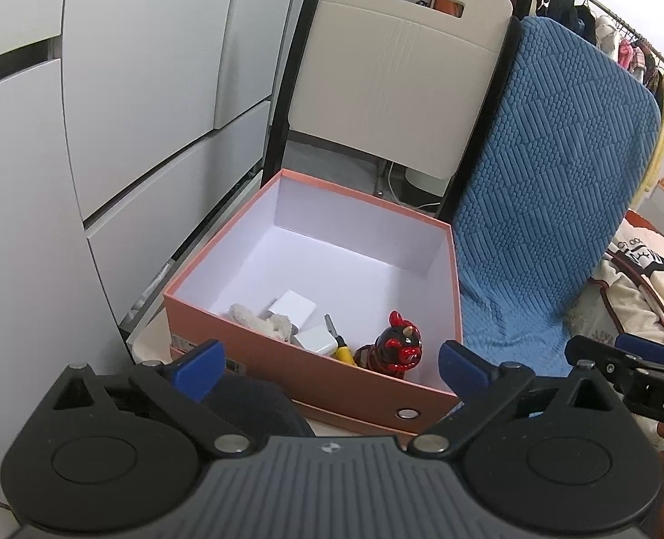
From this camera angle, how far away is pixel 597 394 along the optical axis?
71mm

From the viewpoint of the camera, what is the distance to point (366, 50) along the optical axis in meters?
0.452

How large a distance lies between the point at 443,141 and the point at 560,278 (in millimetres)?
377

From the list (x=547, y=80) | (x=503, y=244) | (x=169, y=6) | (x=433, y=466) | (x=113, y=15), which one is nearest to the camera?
(x=433, y=466)

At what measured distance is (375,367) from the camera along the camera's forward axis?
395mm

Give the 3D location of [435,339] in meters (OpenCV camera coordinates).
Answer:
(0.138, 0.093, 0.435)

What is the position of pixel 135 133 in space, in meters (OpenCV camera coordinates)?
(-0.273, -0.188, 0.387)

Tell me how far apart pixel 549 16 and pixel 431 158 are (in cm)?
131.8

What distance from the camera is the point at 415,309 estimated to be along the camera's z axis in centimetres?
54.7

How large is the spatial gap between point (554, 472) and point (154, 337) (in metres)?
0.444

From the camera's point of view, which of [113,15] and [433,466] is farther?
[113,15]

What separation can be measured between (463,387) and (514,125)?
50.1 cm

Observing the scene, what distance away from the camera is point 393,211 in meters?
0.557

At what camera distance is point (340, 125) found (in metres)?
0.528

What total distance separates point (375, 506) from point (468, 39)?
22.15 inches

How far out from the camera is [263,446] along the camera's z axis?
0.201 ft

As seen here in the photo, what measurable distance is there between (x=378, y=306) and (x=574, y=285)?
0.440m

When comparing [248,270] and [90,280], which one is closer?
[90,280]

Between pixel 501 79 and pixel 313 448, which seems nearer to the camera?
pixel 313 448

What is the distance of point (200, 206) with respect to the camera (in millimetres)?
699

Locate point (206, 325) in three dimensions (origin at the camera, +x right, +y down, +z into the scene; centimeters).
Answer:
(-12.1, 5.4, 31.1)

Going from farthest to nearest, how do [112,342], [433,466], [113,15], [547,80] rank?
[112,342] > [547,80] > [113,15] > [433,466]

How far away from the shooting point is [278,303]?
0.448 metres
